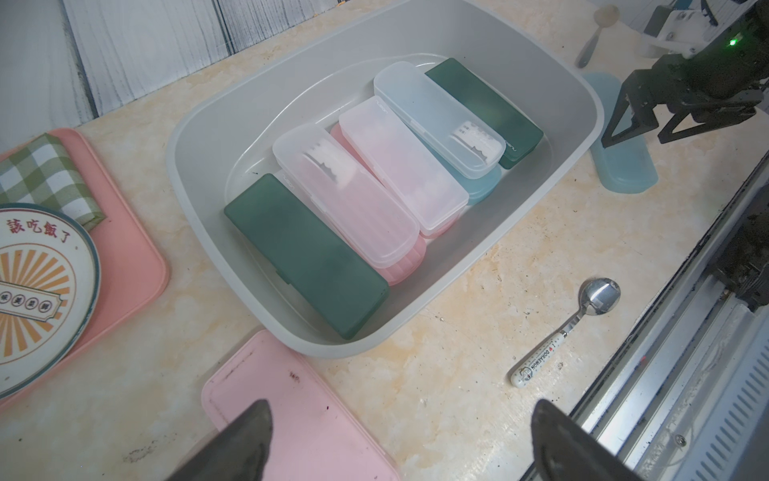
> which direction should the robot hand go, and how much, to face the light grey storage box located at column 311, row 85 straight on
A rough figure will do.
left 11 cm, then up 11 cm
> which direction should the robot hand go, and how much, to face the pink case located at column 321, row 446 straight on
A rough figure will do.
left 7 cm, then down 17 cm
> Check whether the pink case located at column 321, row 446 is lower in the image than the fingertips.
yes
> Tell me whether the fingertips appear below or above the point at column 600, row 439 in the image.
above
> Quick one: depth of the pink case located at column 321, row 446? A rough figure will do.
about 25 cm
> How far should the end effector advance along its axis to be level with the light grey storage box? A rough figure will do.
about 36 cm
